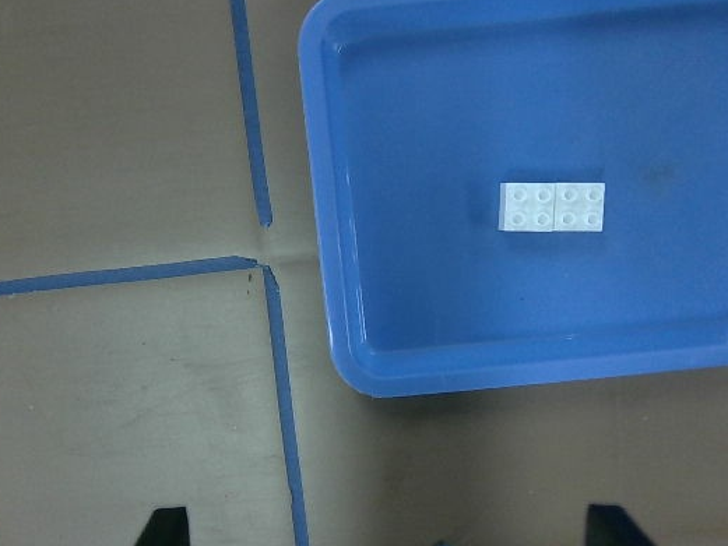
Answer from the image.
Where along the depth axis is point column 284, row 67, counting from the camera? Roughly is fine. Approx. 442 mm.
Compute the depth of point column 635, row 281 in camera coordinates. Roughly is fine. Approx. 461 mm.
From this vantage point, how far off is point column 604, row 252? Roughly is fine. Approx. 459 mm.
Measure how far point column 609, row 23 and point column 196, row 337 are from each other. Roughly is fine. Approx. 357 mm.
